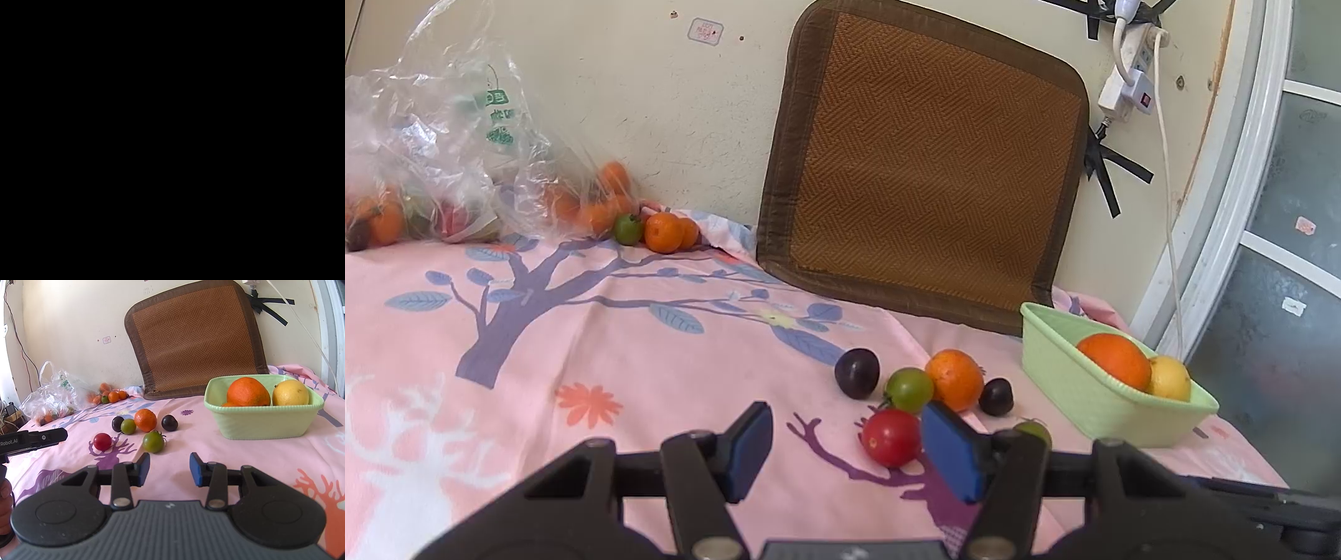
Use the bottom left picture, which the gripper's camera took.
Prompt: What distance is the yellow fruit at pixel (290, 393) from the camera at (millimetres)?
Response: 171 millimetres.

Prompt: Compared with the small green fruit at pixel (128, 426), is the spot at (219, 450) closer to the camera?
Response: Yes.

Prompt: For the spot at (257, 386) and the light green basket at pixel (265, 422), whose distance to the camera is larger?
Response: The spot at (257, 386).

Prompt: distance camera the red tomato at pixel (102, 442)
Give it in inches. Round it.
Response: 9 inches.

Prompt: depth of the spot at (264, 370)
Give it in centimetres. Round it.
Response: 40 centimetres.

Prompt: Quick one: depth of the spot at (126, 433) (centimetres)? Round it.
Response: 27 centimetres.

